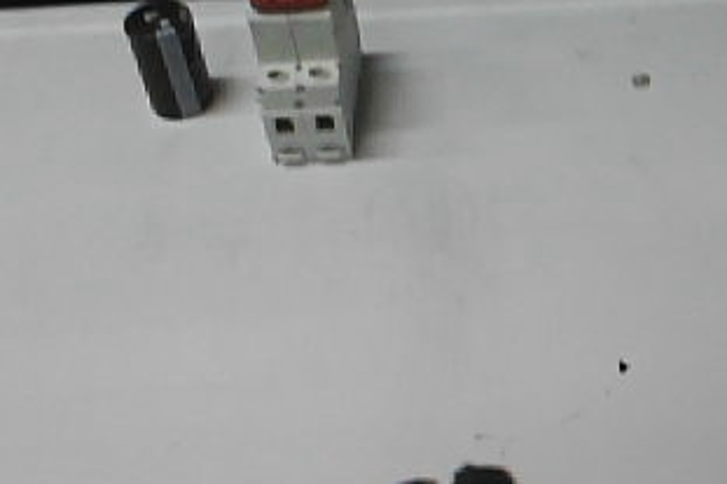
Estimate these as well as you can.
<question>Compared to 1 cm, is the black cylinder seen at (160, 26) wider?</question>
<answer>Yes.</answer>
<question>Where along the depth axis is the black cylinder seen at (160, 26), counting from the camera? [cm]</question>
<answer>50 cm.</answer>
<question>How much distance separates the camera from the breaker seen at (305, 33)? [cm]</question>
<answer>47 cm.</answer>
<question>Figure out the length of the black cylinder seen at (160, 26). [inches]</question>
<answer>2 in.</answer>
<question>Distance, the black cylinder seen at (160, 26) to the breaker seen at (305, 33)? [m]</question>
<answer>0.07 m.</answer>
